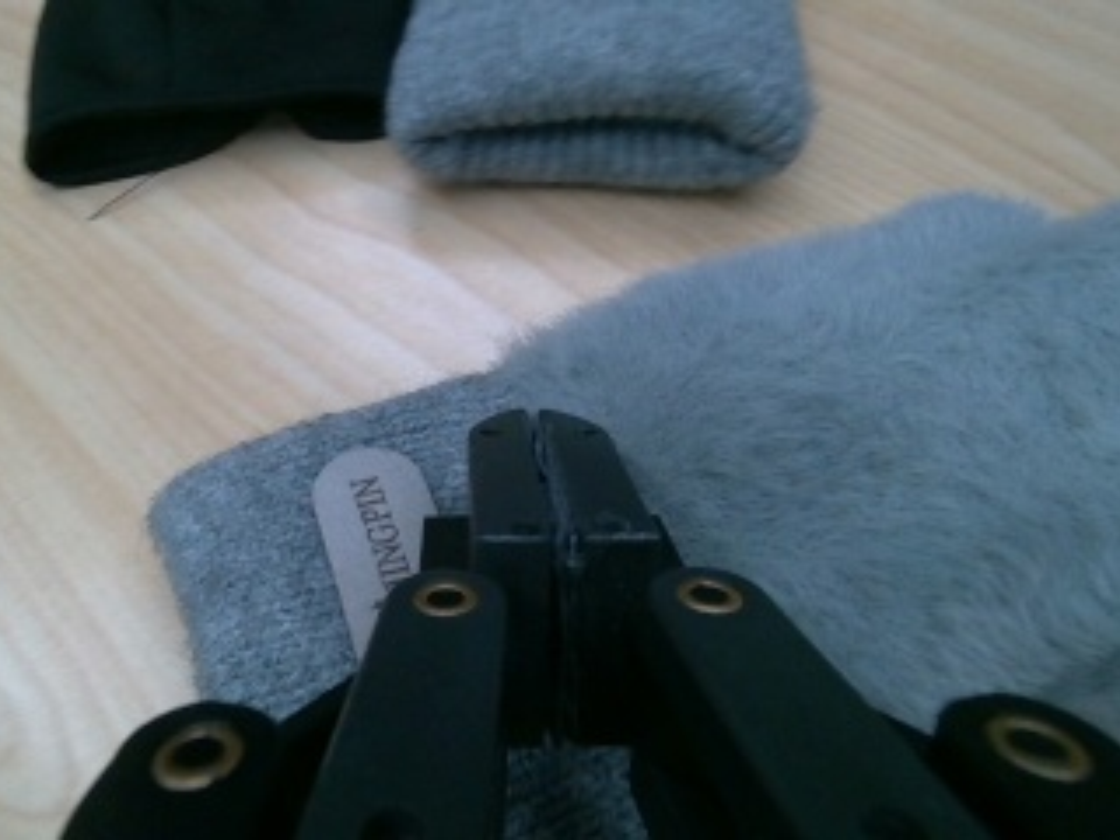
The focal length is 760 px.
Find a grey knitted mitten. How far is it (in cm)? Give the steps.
Location: (600, 92)
Opposite edges: (390, 94), (806, 94)
Span in pixels = 806 − 390 = 416 px
Actual span ≈ 8.1 cm
Depth = focal length × actual span ÷ span in pixels = 760 × 8.1 ÷ 416 = 14.8 cm
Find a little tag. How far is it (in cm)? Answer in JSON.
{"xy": [372, 498], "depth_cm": 11.4}
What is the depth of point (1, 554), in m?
0.14
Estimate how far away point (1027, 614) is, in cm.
9.7
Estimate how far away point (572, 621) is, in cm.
7.7
